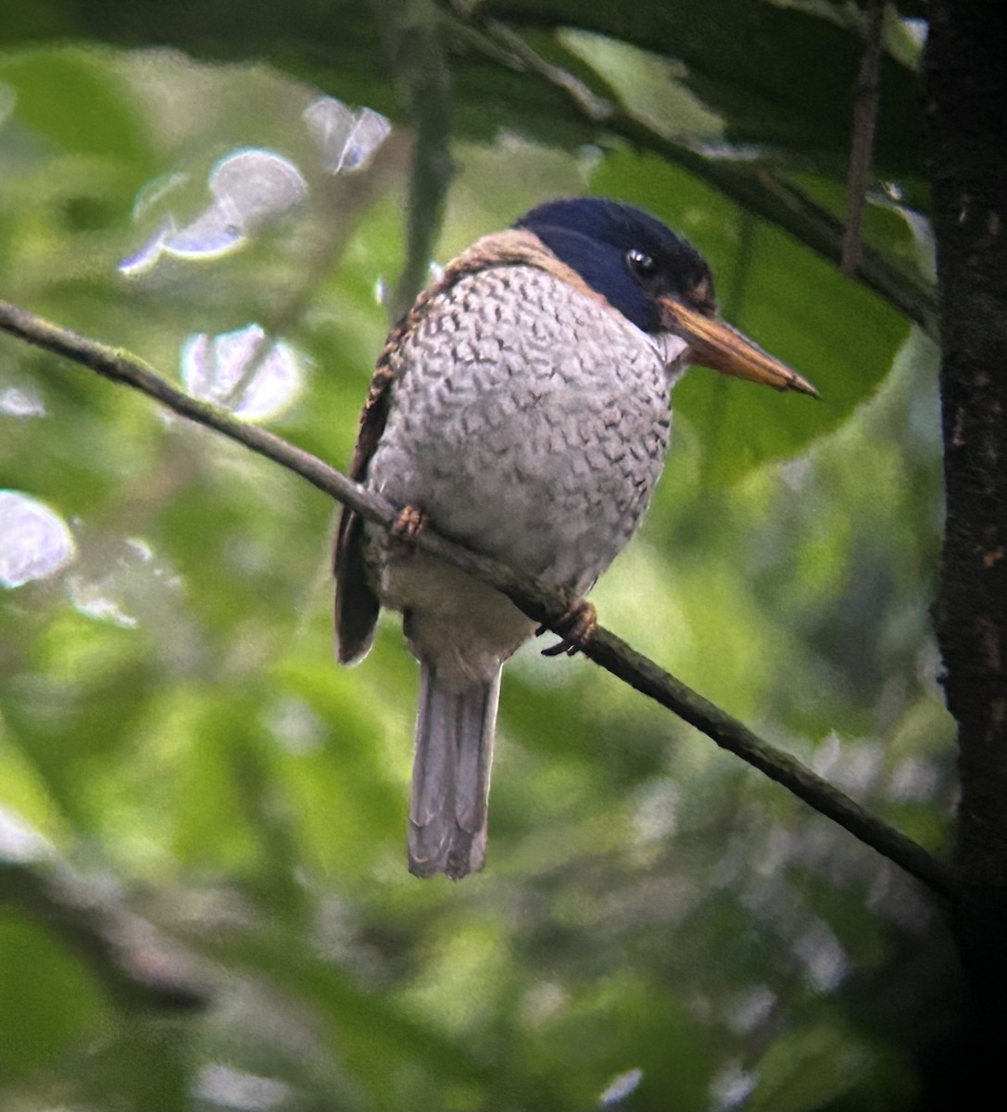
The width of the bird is 0.085 meters.
